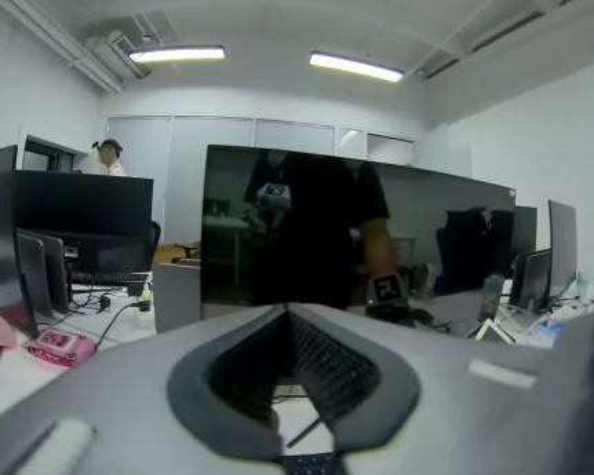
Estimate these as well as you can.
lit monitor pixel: Can't see any lit monitor.
pixel (421, 223) camera range (feet): 1.0
estimated 3D distance, the monitor seen at (303, 226) to pixel (374, 57) (feet): 12.3
